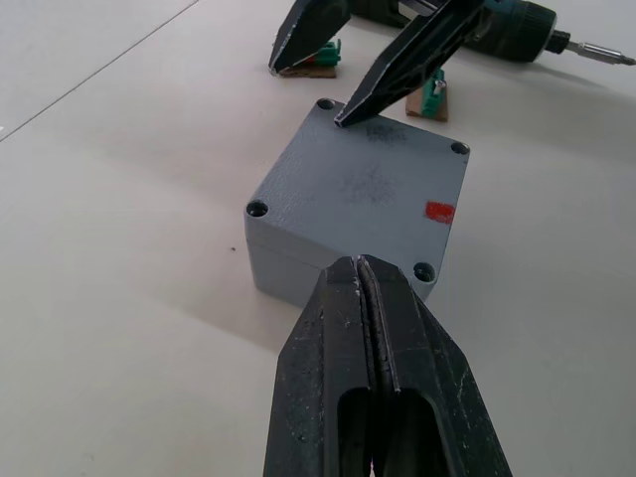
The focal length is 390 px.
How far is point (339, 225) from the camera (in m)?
0.135
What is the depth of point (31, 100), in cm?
24.6
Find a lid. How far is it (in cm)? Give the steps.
Pixel: (374, 183)
Edges: (273, 167), (450, 224)
Apparent span = √((450 − 273)² + (224 − 167)²) = 186 px
Actual span ≈ 6.8 cm
Depth = focal length × actual span ÷ apparent span = 390 × 6.8 ÷ 186 = 14.3 cm
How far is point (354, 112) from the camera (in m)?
0.163
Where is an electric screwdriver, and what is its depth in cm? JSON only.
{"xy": [506, 26], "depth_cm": 29.3}
